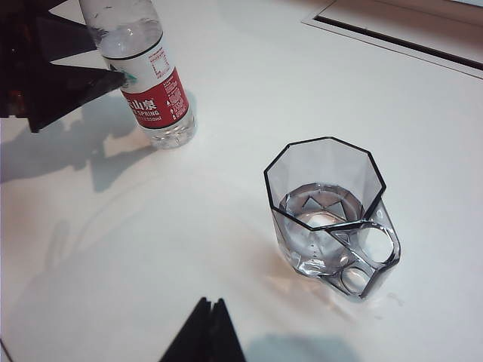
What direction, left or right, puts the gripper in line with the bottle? Left.
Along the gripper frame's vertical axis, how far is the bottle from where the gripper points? Up: 41mm.
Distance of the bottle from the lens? 283mm.
